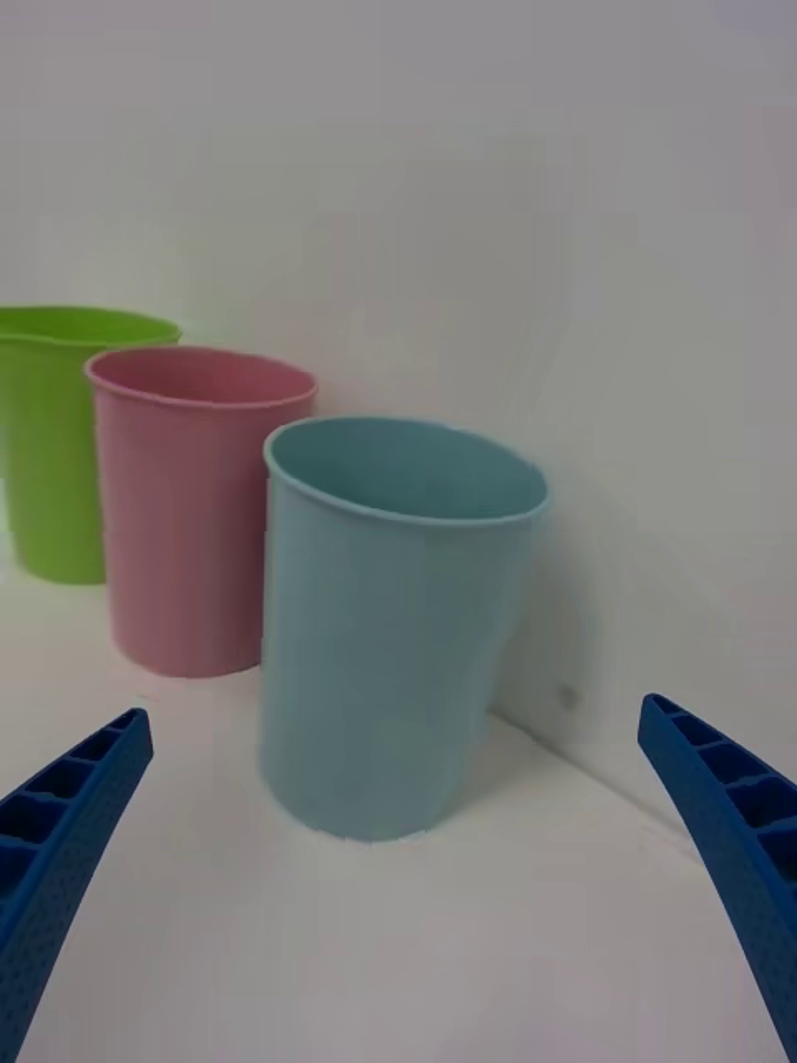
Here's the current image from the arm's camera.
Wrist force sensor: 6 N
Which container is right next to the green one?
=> The pink container is right next to the green one.
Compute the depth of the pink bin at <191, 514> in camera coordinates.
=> Approximately 44.7 cm.
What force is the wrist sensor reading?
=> The wrist force sensor reads 6 N.
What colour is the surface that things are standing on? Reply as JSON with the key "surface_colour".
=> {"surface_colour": "white"}
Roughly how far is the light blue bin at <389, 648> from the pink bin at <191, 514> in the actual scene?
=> Close to 18.9 cm.
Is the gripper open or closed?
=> It is open.
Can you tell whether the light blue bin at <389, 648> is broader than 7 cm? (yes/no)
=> Yes.
